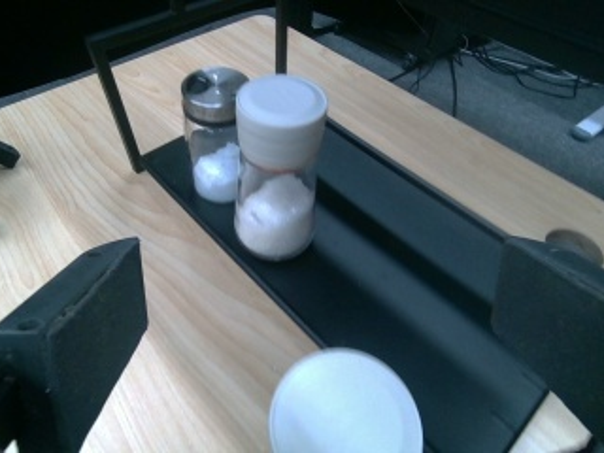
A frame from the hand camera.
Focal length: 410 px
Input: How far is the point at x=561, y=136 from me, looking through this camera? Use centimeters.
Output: 162.7 centimeters
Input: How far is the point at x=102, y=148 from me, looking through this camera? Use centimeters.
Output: 44.5 centimeters
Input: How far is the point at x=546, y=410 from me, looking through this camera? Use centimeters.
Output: 28.8 centimeters
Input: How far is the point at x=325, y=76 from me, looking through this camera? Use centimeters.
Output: 56.6 centimeters
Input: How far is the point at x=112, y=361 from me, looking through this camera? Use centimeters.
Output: 7.5 centimeters
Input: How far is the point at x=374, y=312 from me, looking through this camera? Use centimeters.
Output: 32.4 centimeters
